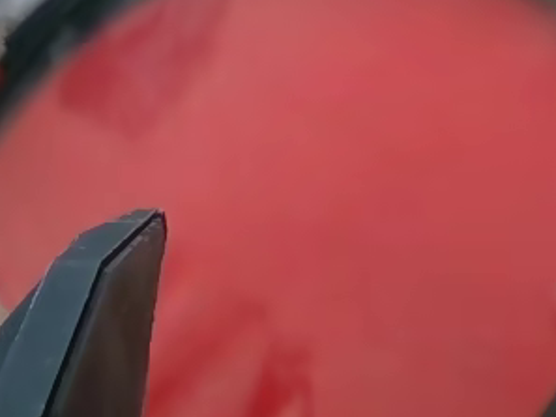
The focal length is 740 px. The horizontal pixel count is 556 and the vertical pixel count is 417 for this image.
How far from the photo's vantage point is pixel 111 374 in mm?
93

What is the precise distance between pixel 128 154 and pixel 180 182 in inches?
0.70

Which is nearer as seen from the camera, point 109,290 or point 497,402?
point 109,290

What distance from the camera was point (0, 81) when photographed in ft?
0.678

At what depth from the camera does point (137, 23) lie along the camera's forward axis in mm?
210

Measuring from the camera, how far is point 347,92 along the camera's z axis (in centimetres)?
18.6

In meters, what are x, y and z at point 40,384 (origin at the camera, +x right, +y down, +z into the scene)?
(-0.025, 0.018, 0.078)

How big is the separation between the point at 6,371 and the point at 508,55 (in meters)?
0.144

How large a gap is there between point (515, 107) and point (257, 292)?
0.076 meters

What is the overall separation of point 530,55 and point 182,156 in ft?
0.299

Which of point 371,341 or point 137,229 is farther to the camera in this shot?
point 371,341

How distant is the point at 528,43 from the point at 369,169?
5.3 centimetres

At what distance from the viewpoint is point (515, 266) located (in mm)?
156

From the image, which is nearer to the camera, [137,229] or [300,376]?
[137,229]

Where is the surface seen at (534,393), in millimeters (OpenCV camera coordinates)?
(52, 37, 146)

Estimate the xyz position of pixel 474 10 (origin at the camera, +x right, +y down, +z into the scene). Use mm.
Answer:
(52, -52, 189)

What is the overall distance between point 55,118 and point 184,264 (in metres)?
0.060

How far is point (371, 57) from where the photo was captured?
0.621ft

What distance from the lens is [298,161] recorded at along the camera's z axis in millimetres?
180

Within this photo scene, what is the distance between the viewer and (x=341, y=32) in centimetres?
19.5

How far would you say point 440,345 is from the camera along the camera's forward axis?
15.4cm
